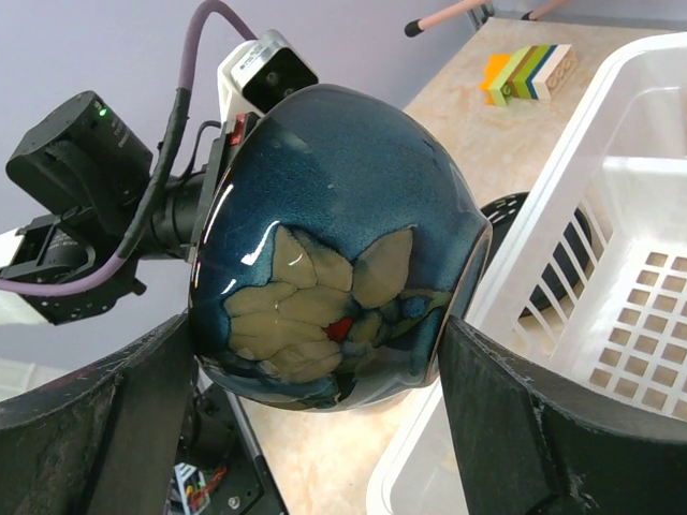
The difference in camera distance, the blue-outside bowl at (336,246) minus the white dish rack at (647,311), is -26.9 centimeters.
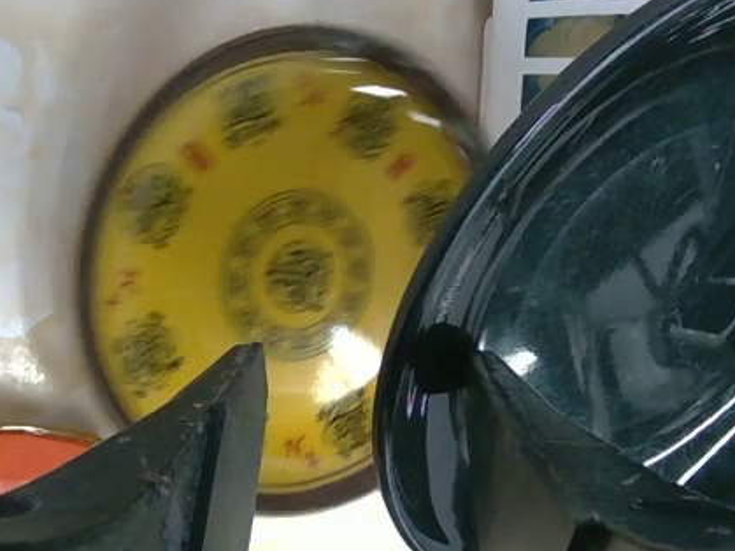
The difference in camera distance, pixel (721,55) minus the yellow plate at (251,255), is -10.5 centimeters.
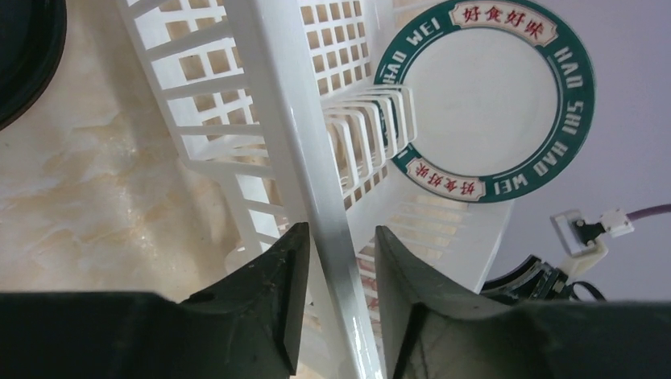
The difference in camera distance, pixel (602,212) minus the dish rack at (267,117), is 51.7 centimeters.
